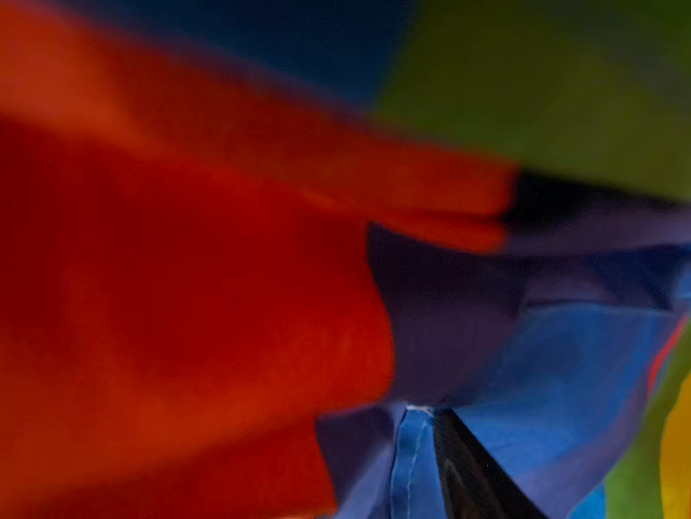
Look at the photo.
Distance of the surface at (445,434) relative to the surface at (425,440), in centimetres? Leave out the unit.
1.7
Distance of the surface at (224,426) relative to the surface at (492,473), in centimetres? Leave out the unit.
6.2
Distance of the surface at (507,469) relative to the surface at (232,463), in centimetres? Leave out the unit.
11.4
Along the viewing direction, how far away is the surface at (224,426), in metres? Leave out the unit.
0.067
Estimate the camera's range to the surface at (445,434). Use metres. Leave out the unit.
0.085
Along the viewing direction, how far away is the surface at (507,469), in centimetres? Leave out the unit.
12.3
